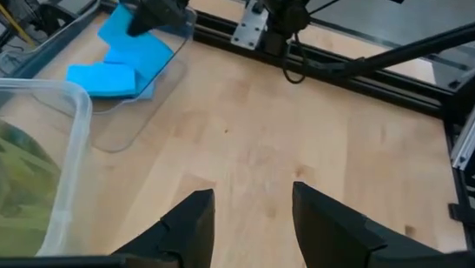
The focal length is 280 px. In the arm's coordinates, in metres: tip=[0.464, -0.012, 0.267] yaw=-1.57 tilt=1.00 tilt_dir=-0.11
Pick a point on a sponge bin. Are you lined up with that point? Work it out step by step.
Sponge bin: at (131, 123)
Going straight down, the gripper lands: below the image
Error right in the image ≈ -0.116 m
Error up in the image ≈ 0.240 m
Image right, in the arm's axes = (cos(yaw), sin(yaw)) = (cos(-1.57), sin(-1.57)) = (0.001, -1.000)
Image up, in the arm's axes = (-sin(yaw), cos(yaw)) = (1.000, 0.001)
Move = error right × image right + error up × image up = -0.116 × (0.001, -1.000) + 0.240 × (1.000, 0.001) = (0.240, 0.116) m
New position = tip + move = (0.464, -0.012) + (0.240, 0.116) = (0.704, 0.104) m
Distance to move = √(0.240² + 0.116²) = 0.267 m
Lined up (within 0.02 m)? 0.267 ≥ 0.02, so no
